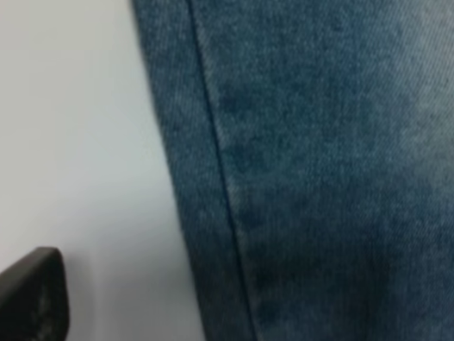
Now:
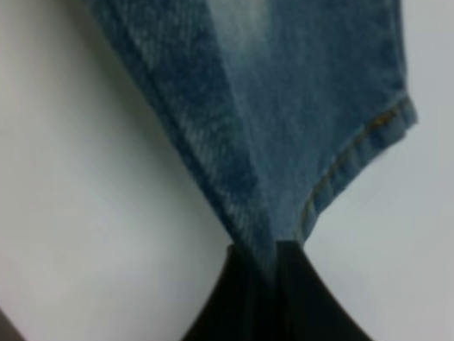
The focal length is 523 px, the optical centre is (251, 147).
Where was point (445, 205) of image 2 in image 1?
out of view
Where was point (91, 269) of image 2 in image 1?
out of view
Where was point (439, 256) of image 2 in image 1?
out of view
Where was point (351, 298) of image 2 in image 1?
out of view
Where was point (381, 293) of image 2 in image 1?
out of view
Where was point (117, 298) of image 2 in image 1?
out of view
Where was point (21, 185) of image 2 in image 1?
out of view
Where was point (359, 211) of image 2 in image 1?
out of view
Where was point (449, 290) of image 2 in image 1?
out of view
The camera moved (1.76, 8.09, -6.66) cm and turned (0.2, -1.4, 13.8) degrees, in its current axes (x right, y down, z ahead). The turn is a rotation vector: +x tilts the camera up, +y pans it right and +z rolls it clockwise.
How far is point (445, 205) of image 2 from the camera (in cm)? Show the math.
In image 1: out of view, so can't triangulate
Depth ≈ 28.3 cm
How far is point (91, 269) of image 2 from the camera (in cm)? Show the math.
In image 1: out of view, so can't triangulate
Depth ≈ 25.0 cm
